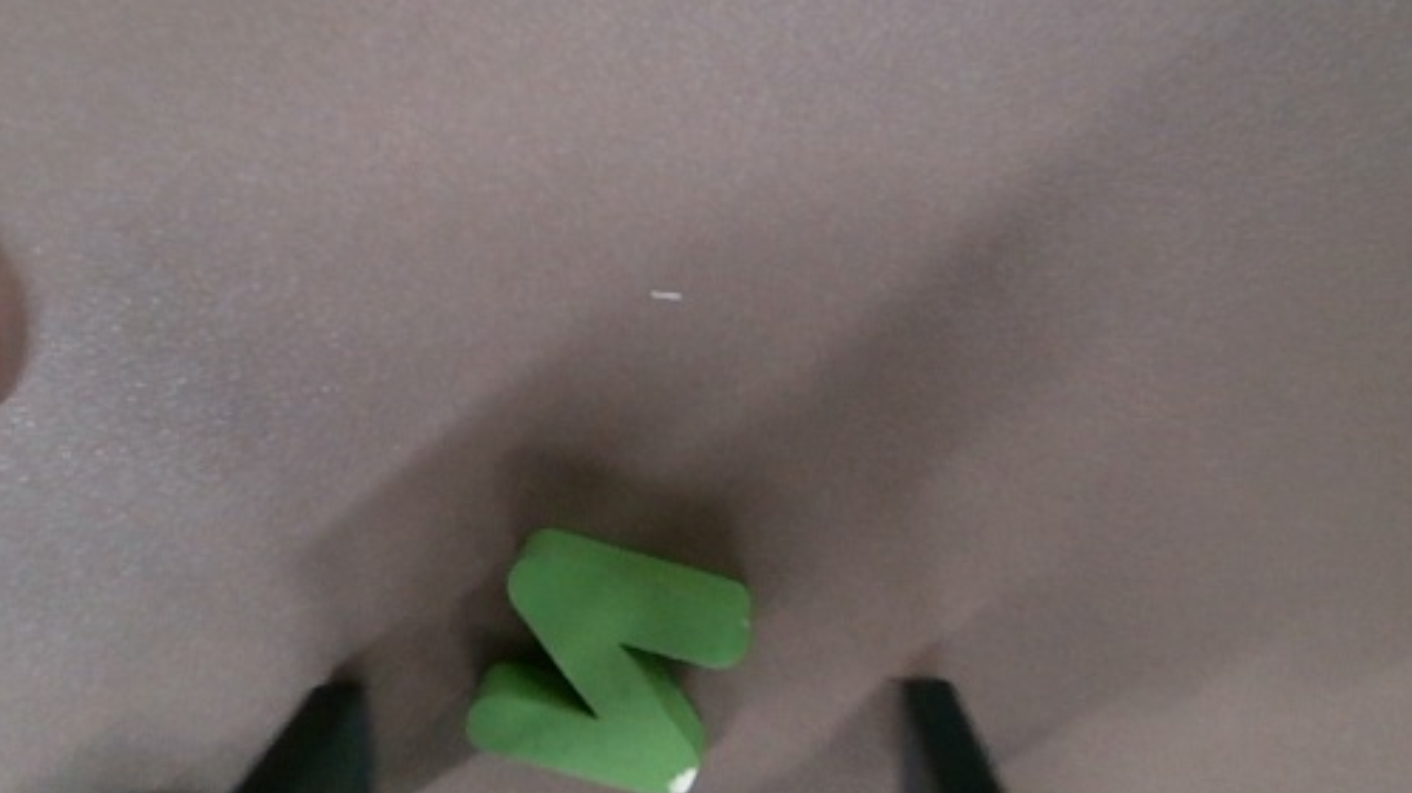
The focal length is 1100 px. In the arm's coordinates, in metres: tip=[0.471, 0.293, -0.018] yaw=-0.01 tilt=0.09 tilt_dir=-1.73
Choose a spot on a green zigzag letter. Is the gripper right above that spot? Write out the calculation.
Green zigzag letter: at (606, 609)
Where the gripper would land: (633, 717)
Error right in the image: about -0.001 m
Error up in the image: about 0.029 m
Image right, in the arm's axes = (cos(yaw), sin(yaw)) = (cos(-0.01), sin(-0.01)) = (1.000, -0.010)
Image up, in the arm's axes = (-sin(yaw), cos(yaw)) = (0.010, 1.000)
Move = error right * image right + error up * image up = -0.001 * (1.000, -0.010) + 0.029 * (0.010, 1.000) = (-0.001, 0.029) m
Goal = tip + move = (0.471, 0.293) + (-0.001, 0.029) = (0.470, 0.322) m
Distance to move = sqrt((-0.001)^2 + 0.029^2) = 0.029 m
Lined up (within 0.02 m)? 0.029 >= 0.02, so no
